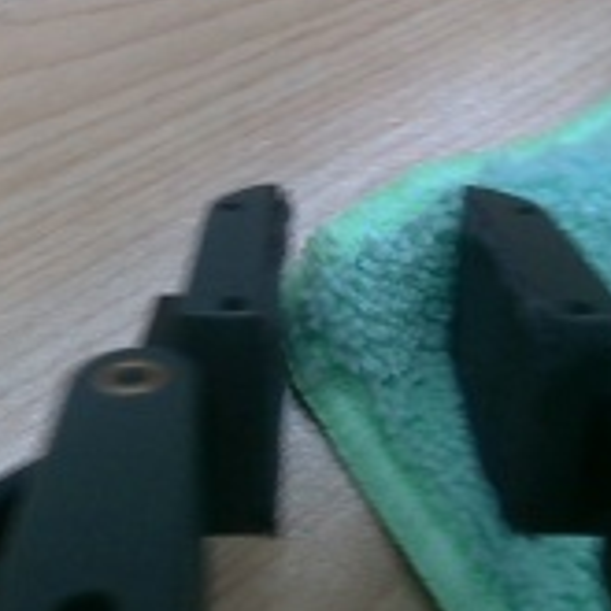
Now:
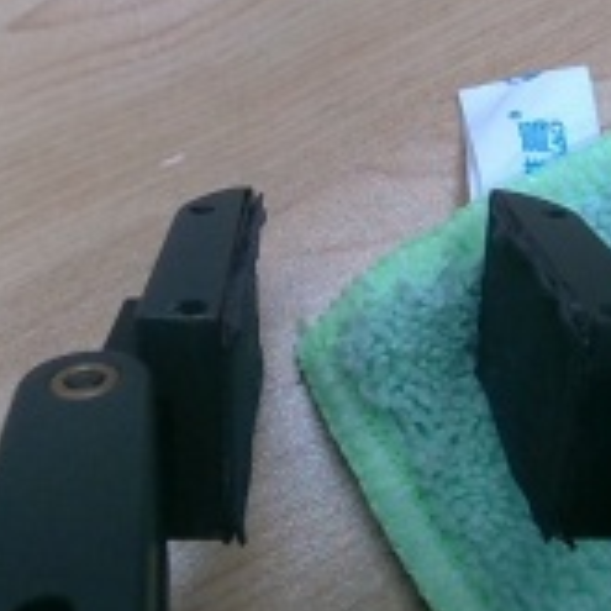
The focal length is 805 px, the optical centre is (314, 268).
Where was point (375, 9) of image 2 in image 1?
out of view
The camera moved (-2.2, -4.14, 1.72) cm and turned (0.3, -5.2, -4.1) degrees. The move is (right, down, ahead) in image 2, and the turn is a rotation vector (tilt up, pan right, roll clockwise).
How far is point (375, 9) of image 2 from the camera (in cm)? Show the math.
In image 1: out of view, so can't triangulate
Depth by eye ~ 13.5 cm
